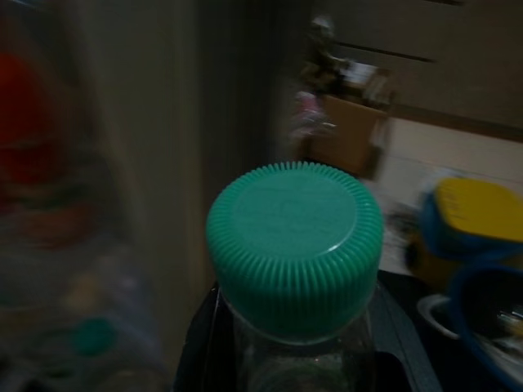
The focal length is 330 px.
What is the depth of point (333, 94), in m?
0.901
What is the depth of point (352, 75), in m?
0.924
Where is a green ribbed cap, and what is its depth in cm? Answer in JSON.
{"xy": [295, 229], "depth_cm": 6.2}
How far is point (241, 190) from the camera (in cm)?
7.0
